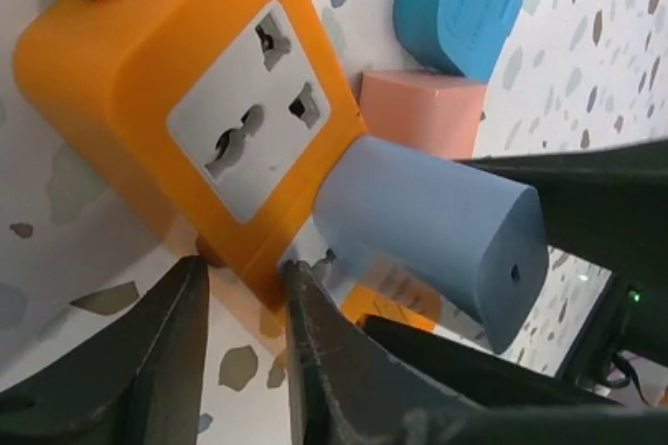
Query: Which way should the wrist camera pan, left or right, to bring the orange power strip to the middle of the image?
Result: left
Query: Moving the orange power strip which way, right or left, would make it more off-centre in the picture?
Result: left
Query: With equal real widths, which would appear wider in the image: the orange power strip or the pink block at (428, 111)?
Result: the orange power strip
